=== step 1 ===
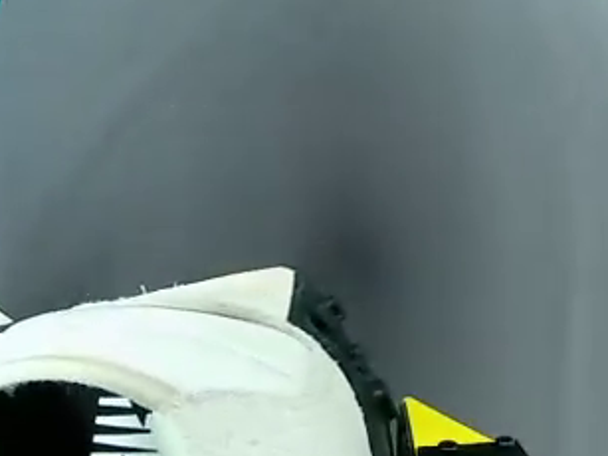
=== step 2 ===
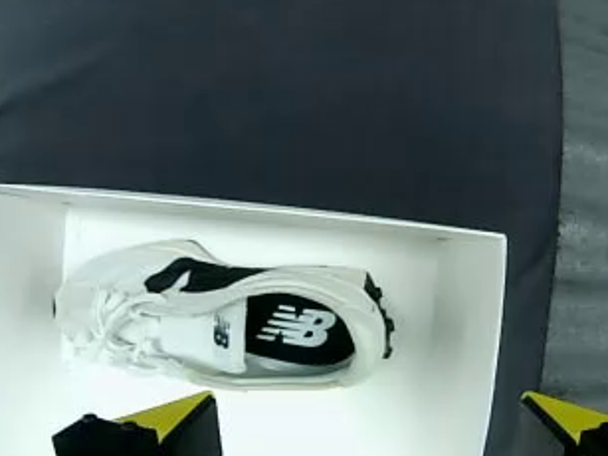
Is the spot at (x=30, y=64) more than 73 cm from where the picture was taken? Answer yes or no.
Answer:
no
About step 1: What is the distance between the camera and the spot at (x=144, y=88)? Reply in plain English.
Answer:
Somewhere near 29.0 cm.
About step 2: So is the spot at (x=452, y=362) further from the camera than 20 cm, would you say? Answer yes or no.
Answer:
yes
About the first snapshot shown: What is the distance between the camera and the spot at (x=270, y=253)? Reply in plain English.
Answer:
Somewhere near 27.9 cm.
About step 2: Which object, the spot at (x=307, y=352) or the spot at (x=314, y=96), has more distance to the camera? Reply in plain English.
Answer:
The spot at (x=314, y=96), it's more distant.
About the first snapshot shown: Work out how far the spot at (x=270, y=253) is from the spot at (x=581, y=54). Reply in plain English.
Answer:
That's roughly 32.9 cm.
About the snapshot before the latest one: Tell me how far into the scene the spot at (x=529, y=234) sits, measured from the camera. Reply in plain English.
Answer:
28.3 cm or so.
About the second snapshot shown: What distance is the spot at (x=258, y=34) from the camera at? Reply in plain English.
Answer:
Roughly 37.4 cm from the viewpoint.
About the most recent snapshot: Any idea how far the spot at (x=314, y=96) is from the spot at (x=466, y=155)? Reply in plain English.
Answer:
Estimated: 14.7 cm.
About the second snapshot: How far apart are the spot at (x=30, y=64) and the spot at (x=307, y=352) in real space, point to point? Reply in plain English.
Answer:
Somewhere around 45.7 cm.
